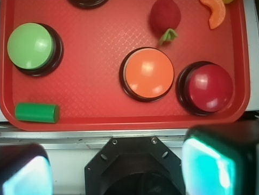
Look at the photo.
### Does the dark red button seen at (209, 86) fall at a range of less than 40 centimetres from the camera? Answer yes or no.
Yes.

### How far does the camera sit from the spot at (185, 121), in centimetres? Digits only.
28.7

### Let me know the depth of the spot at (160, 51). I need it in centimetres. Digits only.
26.6

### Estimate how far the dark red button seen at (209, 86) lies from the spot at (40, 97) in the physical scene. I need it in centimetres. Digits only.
26.5

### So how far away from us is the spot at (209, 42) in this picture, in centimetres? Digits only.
30.0

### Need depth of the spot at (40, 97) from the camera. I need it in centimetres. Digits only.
27.9

